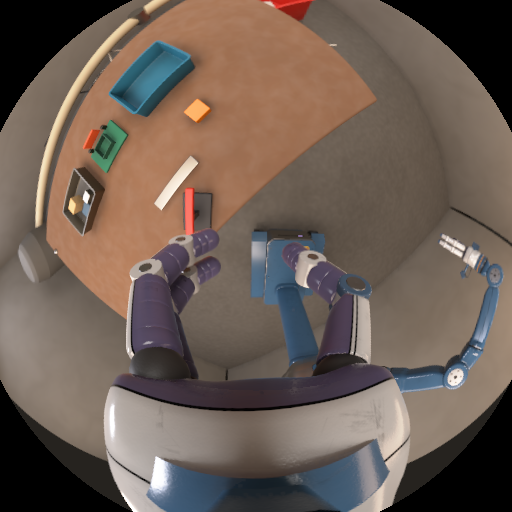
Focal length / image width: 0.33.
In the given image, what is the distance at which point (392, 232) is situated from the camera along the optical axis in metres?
1.339

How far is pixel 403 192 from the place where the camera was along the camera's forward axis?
3.705ft

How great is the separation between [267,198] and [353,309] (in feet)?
3.914

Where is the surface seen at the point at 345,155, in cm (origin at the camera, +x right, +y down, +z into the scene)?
(67.1, -75.3, 100.8)

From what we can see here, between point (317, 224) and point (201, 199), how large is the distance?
1.102 metres

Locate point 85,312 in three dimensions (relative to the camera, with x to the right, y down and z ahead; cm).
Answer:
(-210.1, 69.6, 127.3)

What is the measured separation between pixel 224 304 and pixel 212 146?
1.547 m

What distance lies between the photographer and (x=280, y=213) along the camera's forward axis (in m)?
1.234

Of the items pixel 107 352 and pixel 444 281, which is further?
pixel 107 352

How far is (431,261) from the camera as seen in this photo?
3.949 ft

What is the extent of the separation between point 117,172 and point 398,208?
1.992 m

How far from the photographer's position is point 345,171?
1072 mm

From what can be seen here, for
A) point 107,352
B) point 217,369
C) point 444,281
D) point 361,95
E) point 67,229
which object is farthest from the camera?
point 217,369

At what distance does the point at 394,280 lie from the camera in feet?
4.977

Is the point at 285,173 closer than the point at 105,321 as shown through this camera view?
Yes

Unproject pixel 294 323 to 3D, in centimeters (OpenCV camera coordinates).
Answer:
(21.6, 37.9, 89.5)

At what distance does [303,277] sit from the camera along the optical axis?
0.105m

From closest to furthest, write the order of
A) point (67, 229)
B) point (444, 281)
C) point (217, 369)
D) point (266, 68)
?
point (266, 68), point (67, 229), point (444, 281), point (217, 369)

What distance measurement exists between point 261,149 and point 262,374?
8.301 ft

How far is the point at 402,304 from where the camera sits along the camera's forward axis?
4.204 ft

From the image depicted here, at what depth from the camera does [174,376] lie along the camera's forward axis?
1.31 inches

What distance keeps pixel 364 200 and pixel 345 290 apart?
148.7 cm

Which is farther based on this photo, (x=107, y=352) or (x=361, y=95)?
(x=107, y=352)
